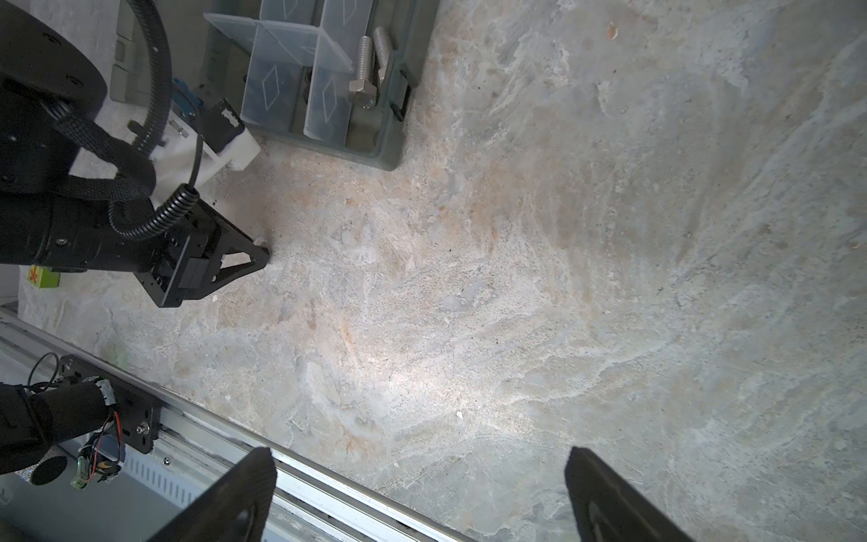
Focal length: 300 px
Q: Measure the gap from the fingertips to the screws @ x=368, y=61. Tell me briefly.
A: The screws @ x=368, y=61 are 29.6 cm away.
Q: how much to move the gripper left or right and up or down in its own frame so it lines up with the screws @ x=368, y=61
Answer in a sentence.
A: It's 4.0 cm left and 13.6 cm up in the gripper's frame.
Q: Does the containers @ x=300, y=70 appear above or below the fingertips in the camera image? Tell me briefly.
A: The containers @ x=300, y=70 appears above the fingertips in the camera image.
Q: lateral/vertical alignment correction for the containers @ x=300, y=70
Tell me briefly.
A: Approximately 11.3 cm left and 13.6 cm up.
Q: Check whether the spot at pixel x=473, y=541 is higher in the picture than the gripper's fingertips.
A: No.
